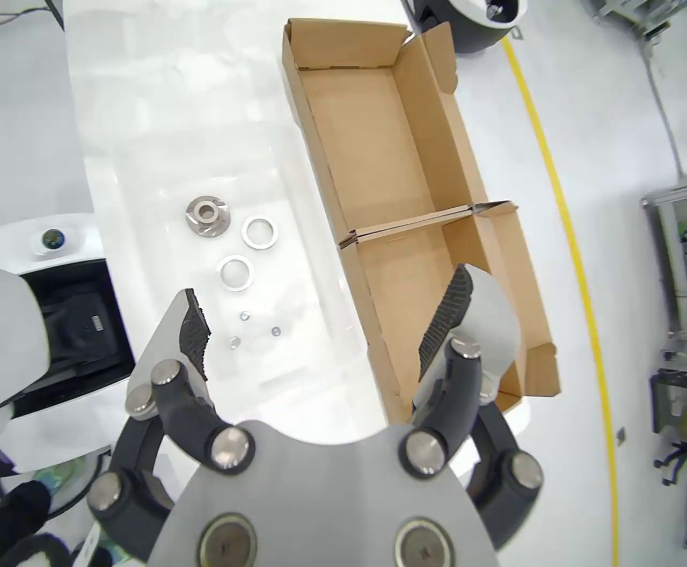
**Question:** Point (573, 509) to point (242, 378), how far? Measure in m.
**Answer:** Around 2.490 meters.

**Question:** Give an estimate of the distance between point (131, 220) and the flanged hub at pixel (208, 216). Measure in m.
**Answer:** Around 0.096 meters.

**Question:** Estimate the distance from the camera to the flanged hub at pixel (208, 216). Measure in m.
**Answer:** Around 0.341 meters.

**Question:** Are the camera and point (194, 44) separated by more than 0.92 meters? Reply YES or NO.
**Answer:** NO.

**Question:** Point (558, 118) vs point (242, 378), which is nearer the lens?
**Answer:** Point (242, 378).

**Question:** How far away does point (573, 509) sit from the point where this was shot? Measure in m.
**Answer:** Around 1.462 meters.

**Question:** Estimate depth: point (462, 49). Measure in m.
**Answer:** Around 1.380 meters.

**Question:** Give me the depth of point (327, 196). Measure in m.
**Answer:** Around 0.369 meters.

